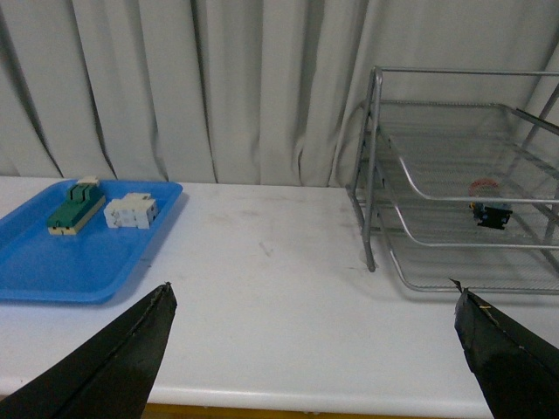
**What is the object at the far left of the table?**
A blue tray

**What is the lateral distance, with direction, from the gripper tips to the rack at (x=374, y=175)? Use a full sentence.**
The arm's lateral step to align the jaws with the rack at (x=374, y=175) is 13.2 cm right.

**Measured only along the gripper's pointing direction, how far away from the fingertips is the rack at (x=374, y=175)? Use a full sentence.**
Depth-wise, along the approach, the rack at (x=374, y=175) lies in front of the fingers by 39.6 cm.

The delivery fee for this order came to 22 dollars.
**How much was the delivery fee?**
22 dollars

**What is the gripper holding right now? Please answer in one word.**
Nothing

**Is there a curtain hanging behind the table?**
Yes, there is.

